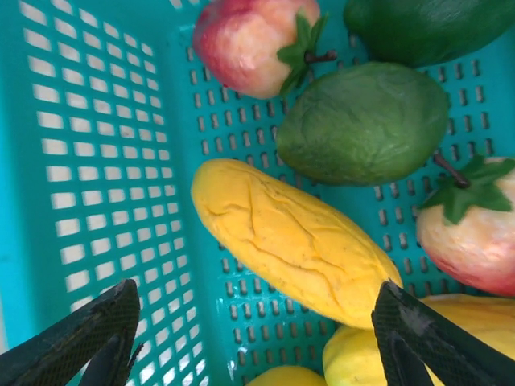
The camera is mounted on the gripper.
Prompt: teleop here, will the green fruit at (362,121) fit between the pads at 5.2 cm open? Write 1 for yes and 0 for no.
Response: 0

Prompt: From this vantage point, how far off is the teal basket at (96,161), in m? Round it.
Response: about 0.14 m

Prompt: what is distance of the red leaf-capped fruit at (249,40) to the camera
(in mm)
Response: about 147 mm

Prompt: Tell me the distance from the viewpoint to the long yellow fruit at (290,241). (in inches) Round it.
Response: about 6 in

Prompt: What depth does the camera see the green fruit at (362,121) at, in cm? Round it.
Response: about 13 cm

